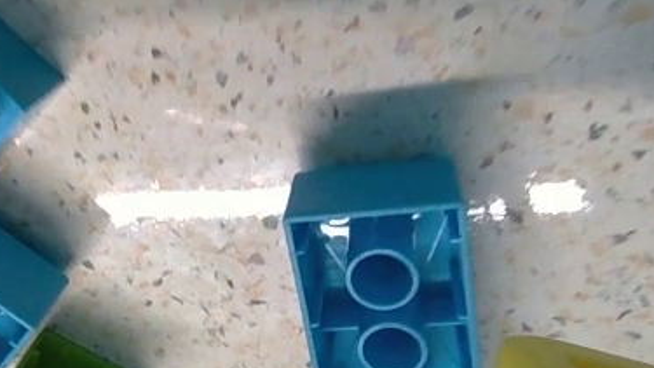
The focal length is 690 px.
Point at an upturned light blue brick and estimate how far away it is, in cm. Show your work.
Pixel: (391, 320)
Endpoints: (305, 335), (475, 318)
Span in the image = √((475 - 305)² + (335 - 318)²) = 171 px
True span ≈ 3.1 cm
Depth = focal length · true span / span in the image = 690 · 3.1 / 171 = 12.5 cm
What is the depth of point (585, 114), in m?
0.129
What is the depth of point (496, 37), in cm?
12.7
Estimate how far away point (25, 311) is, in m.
0.146
